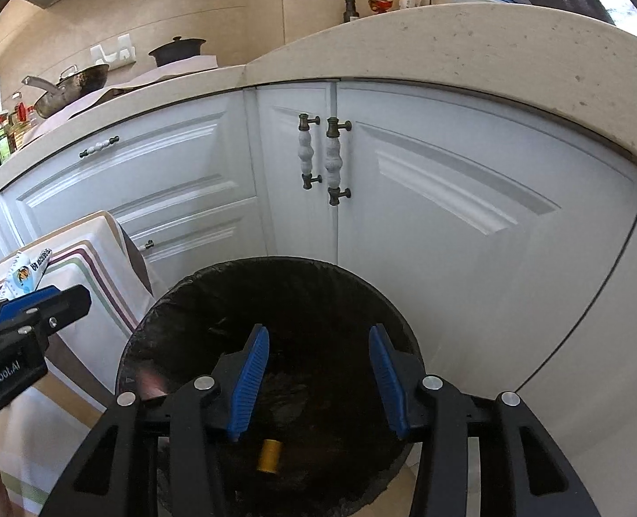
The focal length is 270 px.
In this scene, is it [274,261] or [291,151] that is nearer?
[274,261]

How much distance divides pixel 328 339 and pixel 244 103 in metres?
0.606

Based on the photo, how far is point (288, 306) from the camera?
322mm

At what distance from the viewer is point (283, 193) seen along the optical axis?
2.063 ft

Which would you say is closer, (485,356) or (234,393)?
(234,393)

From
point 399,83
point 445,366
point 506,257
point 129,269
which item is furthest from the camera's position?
point 129,269

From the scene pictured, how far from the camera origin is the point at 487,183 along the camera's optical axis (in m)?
0.169

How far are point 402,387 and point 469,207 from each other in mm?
171

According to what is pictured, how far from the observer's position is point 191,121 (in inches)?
22.23

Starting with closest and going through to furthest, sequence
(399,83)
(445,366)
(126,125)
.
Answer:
(399,83) → (445,366) → (126,125)

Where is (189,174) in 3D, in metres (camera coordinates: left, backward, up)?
(0.342, -0.642, 0.227)

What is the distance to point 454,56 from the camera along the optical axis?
0.385ft

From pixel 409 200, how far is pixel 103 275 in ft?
1.215

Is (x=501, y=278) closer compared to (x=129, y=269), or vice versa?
(x=501, y=278)

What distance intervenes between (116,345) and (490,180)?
0.409 m

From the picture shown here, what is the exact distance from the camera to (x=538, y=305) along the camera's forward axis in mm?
149

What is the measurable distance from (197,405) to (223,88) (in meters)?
0.691

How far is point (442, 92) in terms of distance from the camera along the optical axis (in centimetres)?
16.6

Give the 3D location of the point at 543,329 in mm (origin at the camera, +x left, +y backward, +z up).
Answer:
(-169, -146, -52)

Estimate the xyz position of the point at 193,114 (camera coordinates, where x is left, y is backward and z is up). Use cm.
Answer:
(31.1, -55.6, 36.0)

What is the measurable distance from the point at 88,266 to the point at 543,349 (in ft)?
1.483

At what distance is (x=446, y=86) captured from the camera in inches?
6.26

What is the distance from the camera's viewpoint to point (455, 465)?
0.043m
